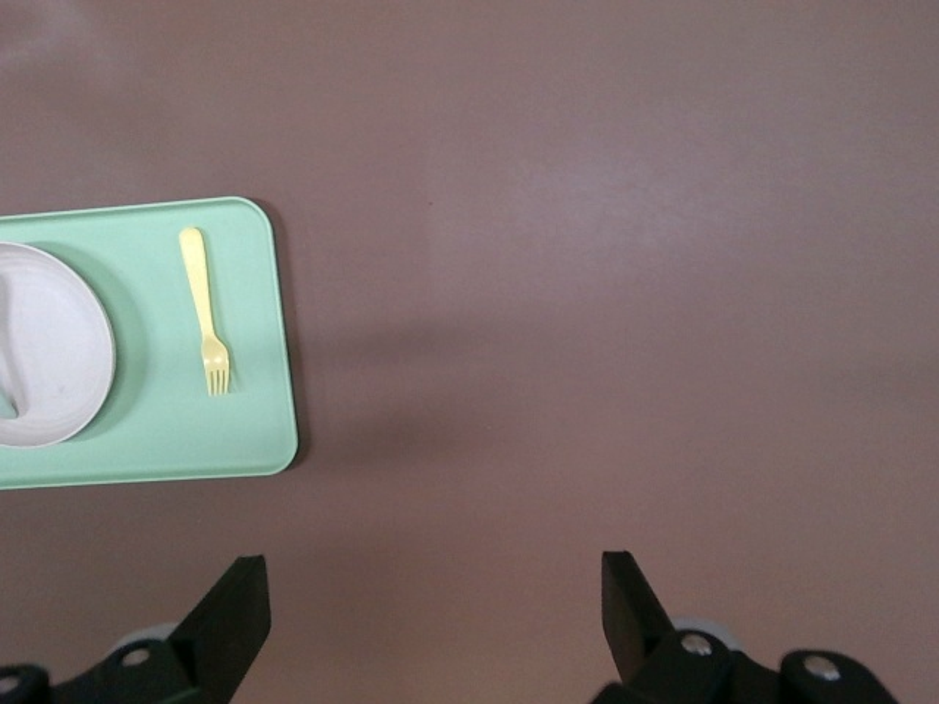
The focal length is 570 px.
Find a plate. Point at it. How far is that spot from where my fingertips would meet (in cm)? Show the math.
Where the fingertips would meet: at (435, 561), depth ≈ 16.4 cm
Plate: at (50, 345), depth ≈ 54.7 cm
Ahead = object depth - fingertip depth = 54.7 - 16.4 = 38.3 cm
Right of the fingertips ≈ -40.0 cm
Down from the fingertips ≈ -6.8 cm
Distance = sqrt(ahead^2 + right^2 + down^2) = sqrt(38.3^2 + (-40.0)^2 + (-6.8)^2) = 55.8 cm
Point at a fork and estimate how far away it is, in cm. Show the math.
Pixel: (206, 308)
Edges: (190, 226), (222, 393)
Apparent size = sqrt((222 - 190)^2 + (393 - 226)^2) = 170 px
True size ≈ 15.9 cm
Distance from the camera = focal length * true size / apparent size = 570 * 15.9 / 170 = 53.3 cm
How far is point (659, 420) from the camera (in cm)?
53.2
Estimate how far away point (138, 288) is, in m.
0.536
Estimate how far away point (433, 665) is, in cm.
58.7
